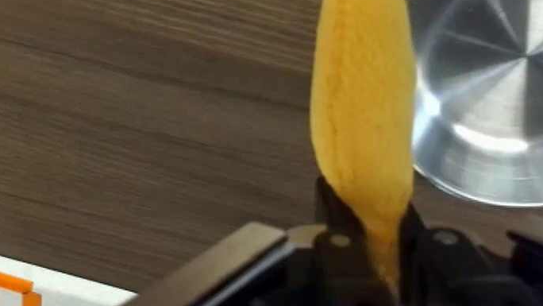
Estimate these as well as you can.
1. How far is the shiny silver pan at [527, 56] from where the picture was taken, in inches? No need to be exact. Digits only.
11
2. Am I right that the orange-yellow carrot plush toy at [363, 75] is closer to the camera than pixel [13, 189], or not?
yes
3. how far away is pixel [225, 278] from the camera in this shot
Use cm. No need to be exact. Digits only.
11
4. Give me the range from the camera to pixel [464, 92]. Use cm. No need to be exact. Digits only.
28
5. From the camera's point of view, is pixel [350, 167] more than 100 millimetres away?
yes
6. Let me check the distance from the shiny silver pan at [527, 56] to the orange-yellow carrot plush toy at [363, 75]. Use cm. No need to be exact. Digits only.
15
